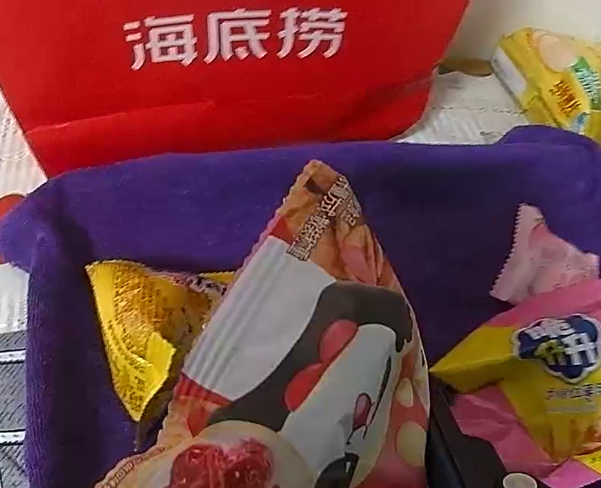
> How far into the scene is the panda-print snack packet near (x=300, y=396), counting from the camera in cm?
6.8cm
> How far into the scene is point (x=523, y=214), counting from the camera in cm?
22.2cm
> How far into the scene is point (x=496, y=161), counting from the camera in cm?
24.1cm
